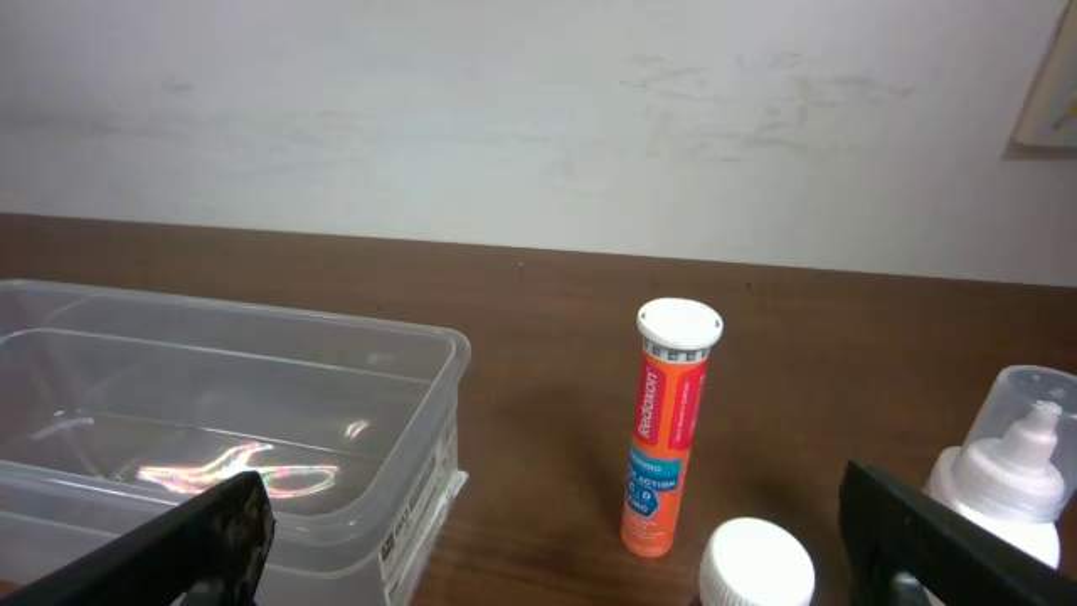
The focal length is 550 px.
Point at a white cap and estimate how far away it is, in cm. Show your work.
Position in the image: (759, 569)
Endpoints: (700, 561), (811, 561)
Span in the image = 811 - 700 = 111 px
Real span ≈ 3.0 cm
Distance = focal length * real span / span in the image = 550 * 3.0 / 111 = 14.9 cm
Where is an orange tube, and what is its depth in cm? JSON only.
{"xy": [668, 428], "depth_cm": 23.7}
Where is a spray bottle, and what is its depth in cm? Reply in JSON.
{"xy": [1010, 455], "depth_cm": 18.1}
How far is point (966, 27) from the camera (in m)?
0.459
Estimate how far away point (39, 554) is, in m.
0.241
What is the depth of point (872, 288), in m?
0.544
